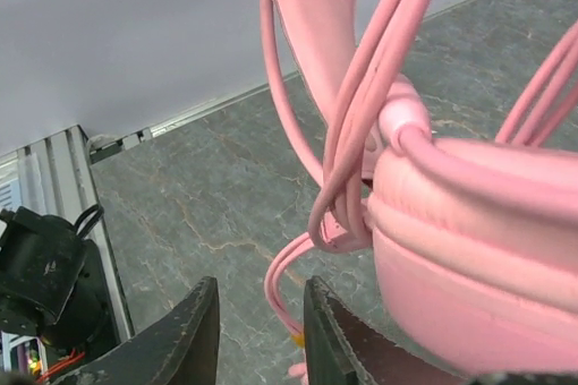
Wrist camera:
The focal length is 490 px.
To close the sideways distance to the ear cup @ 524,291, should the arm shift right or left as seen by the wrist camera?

Right

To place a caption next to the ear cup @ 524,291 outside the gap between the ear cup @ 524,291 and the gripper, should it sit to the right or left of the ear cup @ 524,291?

Right

